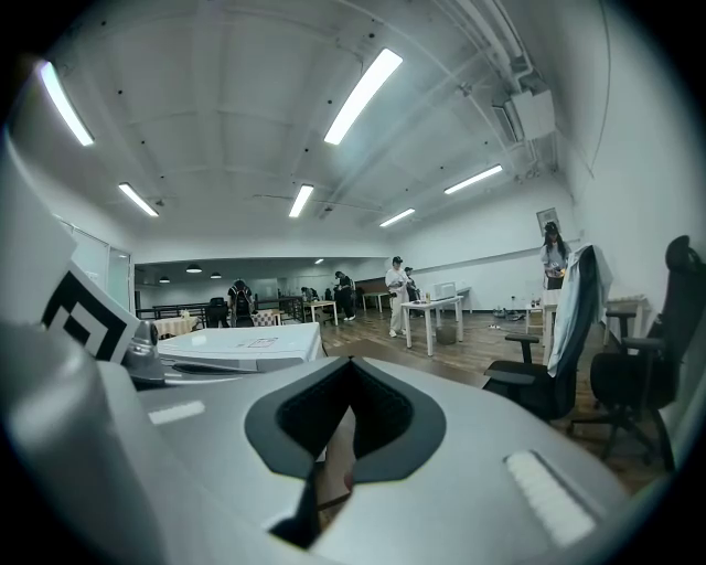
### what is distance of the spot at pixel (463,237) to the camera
4.12 m

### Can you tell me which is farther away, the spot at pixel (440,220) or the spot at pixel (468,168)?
the spot at pixel (440,220)

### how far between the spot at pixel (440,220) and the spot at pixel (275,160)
4.71 m

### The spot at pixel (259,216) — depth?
4.26 m

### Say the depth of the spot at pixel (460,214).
4.10 m

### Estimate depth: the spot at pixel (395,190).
4.04 m

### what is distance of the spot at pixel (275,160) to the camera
2.81 m

